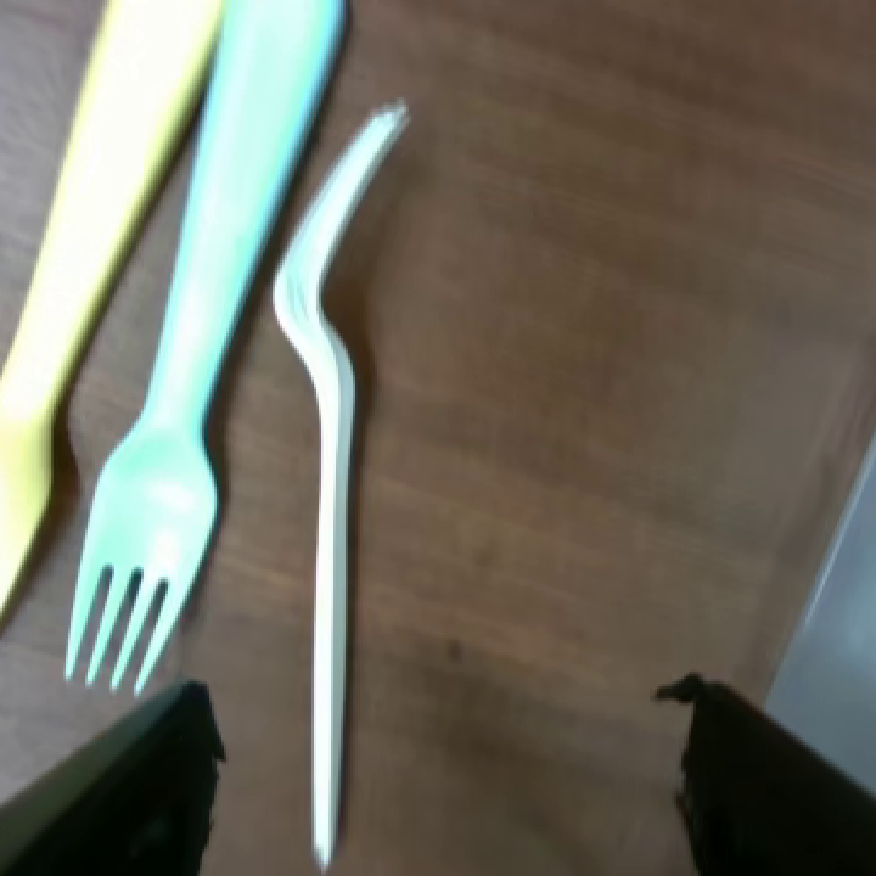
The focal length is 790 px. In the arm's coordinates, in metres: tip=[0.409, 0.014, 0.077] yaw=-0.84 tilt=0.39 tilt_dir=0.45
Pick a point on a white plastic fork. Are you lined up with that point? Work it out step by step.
White plastic fork: at (329, 490)
Where the gripper would land: (409, 552)
Error right in the image ≈ -0.018 m
Error up in the image ≈ 0.016 m
Image right, in the arm's axes = (cos(yaw), sin(yaw)) = (cos(-0.84), sin(-0.84)) = (0.667, -0.745)
Image up, in the arm's axes = (-sin(yaw), cos(yaw)) = (0.745, 0.667)
Move = error right × image right + error up × image up = -0.018 × (0.667, -0.745) + 0.016 × (0.745, 0.667) = (0.000, 0.024) m
Target = tip + move = (0.409, 0.014) + (0.000, 0.024) = (0.409, 0.038) m
Distance to move = √(0.000² + 0.024²) = 0.024 m
Lined up (within 0.02 m)? 0.024 ≥ 0.02, so no
